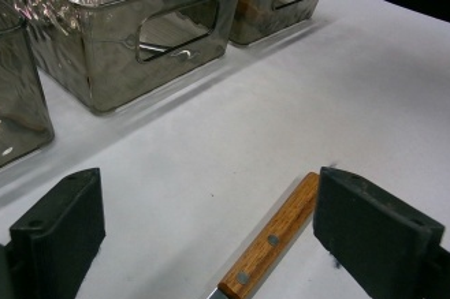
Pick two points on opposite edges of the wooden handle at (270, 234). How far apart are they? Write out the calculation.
True size ~ 1.4 cm
Opposite edges: (263, 228), (285, 246)
Size in pixels = sqrt((285 - 263)**2 + (246 - 228)**2) = 28 px
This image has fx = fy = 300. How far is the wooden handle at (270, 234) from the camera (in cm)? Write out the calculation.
Distance = focal length * true size / size in pixels = 300 * 1.4 / 28 = 15.0 cm
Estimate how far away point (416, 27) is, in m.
0.385
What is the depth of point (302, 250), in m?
0.160
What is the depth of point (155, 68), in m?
0.218
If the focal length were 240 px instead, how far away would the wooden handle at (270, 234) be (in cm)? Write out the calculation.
Distance = focal length * true size / size in pixels = 240 * 1.4 / 28 = 12.0 cm
